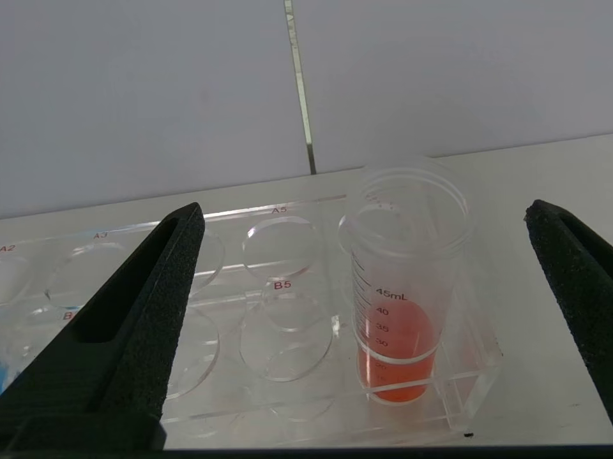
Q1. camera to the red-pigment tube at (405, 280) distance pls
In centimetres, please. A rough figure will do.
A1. 10 centimetres.

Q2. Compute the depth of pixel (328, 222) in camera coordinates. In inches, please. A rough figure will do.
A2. 10 inches.

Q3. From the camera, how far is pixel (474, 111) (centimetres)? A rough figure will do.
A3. 27 centimetres.

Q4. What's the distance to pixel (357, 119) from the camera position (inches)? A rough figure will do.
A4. 10 inches.

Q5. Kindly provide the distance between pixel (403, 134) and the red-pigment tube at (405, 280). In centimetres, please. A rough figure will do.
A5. 20 centimetres.

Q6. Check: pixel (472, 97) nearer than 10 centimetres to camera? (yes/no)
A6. No.

